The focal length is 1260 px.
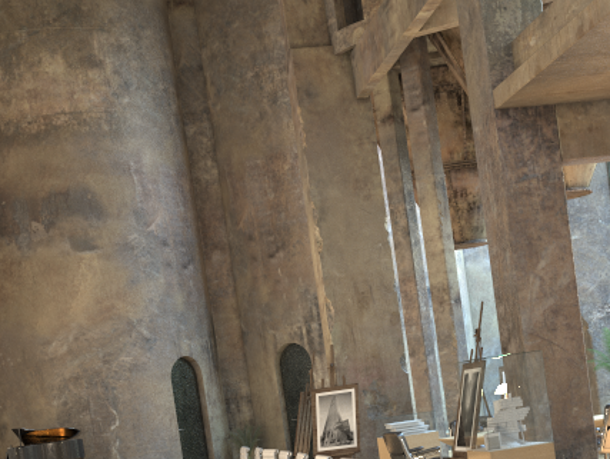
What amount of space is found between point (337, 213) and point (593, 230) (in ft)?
12.6

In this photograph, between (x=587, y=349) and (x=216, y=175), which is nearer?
(x=587, y=349)

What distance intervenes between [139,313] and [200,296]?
179 centimetres

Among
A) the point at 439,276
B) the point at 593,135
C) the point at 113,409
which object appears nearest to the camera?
the point at 593,135

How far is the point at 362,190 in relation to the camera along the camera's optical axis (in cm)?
1907

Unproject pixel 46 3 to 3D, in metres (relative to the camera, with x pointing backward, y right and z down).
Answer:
(-25.38, -4.80, -4.10)

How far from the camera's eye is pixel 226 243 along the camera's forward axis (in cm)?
2717

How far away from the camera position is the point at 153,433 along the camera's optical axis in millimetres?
24554

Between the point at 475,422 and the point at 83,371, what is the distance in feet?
88.5

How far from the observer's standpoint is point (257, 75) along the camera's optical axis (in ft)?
86.5

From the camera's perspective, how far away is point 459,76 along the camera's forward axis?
685 inches

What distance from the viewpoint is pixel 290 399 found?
25.9 m

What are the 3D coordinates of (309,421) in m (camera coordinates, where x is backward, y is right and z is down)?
(-18.96, 0.05, 2.87)

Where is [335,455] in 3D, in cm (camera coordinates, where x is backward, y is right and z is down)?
(-1668, 38, 299)

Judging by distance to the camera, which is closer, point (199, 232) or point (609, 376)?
point (609, 376)

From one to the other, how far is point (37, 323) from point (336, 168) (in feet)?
27.2

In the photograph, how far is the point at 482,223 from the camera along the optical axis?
70.5ft

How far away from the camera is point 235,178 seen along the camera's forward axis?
26772 millimetres

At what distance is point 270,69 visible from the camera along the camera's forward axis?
26.2 m

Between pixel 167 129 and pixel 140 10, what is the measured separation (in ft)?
7.55

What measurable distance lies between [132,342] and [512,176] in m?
14.0

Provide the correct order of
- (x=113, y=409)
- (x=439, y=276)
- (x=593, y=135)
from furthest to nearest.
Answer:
(x=113, y=409)
(x=439, y=276)
(x=593, y=135)

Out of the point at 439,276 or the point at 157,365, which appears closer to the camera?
the point at 439,276
